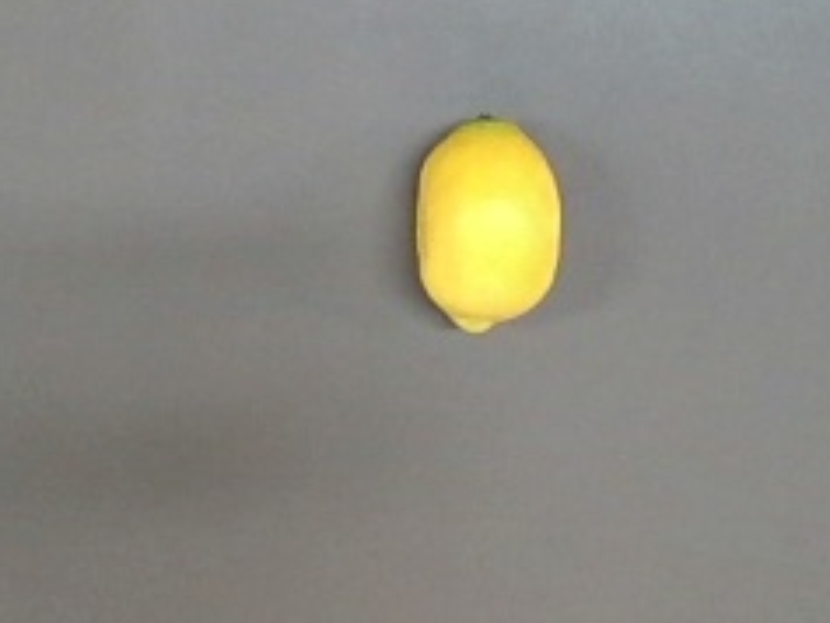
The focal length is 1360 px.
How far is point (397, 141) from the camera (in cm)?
60.3
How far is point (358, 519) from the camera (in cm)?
63.5
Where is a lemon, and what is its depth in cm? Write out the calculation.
Location: (492, 215)
Opposite edges: (488, 117), (488, 327)
Size in the image = 327 - 117 = 210 px
True size ≈ 8.8 cm
Distance = focal length × true size / size in the image = 1360 × 8.8 / 210 = 57.0 cm
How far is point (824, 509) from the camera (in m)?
0.632
